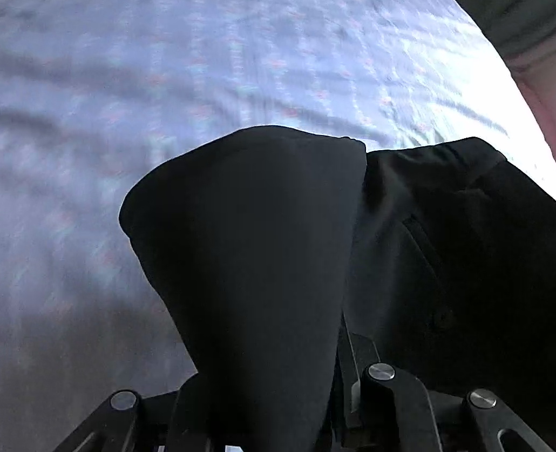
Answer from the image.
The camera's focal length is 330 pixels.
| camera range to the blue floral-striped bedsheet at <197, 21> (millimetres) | 426 |
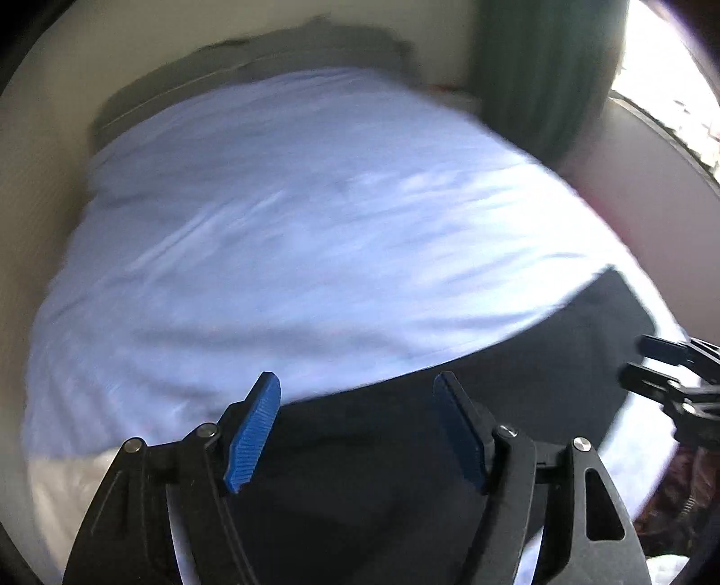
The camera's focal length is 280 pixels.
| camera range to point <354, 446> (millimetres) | 253 |
